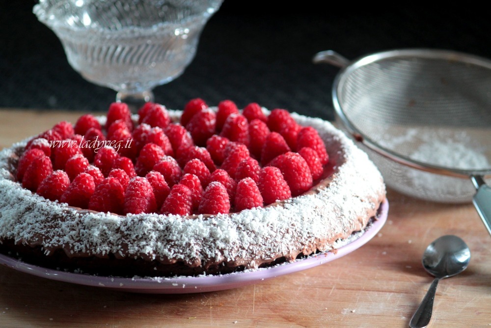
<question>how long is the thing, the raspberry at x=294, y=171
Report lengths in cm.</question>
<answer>2.5</answer>
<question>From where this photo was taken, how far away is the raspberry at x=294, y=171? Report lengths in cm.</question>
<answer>47.4</answer>
